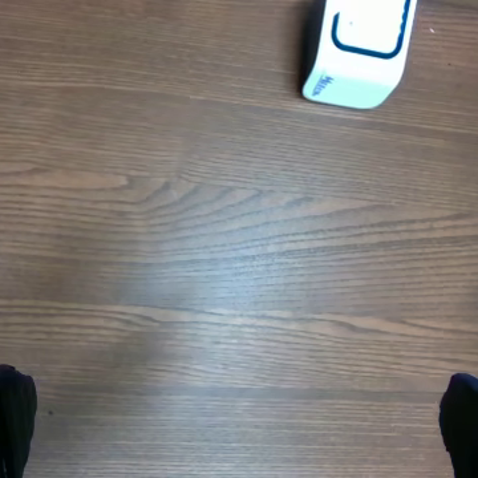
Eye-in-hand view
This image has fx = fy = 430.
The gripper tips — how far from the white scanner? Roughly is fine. 0.41 meters
